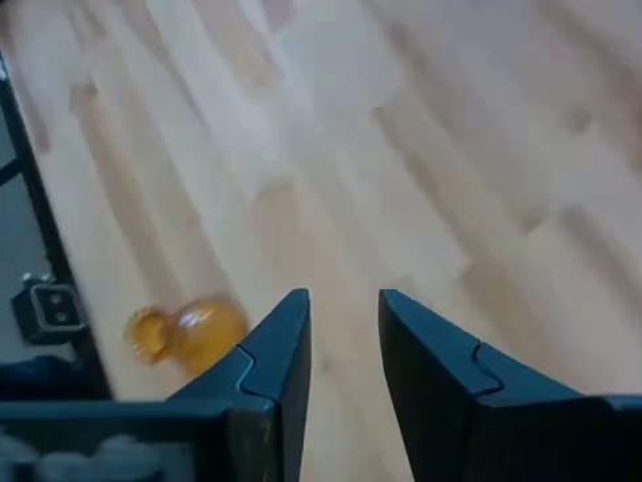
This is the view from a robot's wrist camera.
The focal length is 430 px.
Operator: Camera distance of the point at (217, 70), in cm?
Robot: 43.1cm.
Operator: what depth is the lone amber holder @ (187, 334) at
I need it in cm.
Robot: 32.2cm.
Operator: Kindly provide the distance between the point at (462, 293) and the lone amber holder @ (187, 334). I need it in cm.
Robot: 20.7cm.
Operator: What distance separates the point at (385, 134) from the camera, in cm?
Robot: 37.1cm.
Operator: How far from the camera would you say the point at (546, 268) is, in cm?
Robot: 31.7cm.
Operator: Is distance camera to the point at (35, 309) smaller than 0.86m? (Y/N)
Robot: Y.
